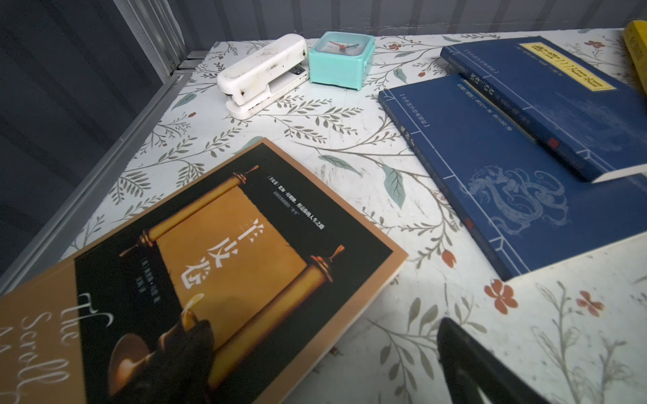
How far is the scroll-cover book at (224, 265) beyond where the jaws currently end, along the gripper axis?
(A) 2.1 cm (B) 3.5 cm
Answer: B
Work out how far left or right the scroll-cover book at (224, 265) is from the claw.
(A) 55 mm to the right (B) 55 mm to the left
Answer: B
